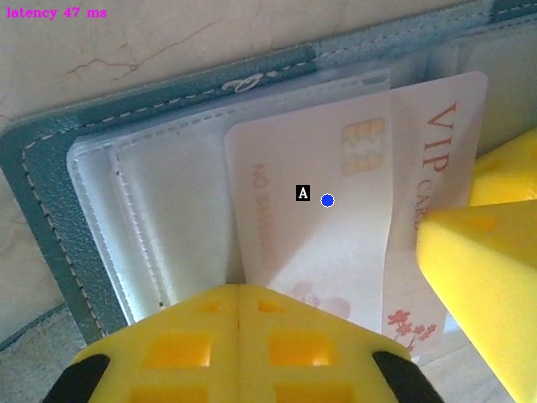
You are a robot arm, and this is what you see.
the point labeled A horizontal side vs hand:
right
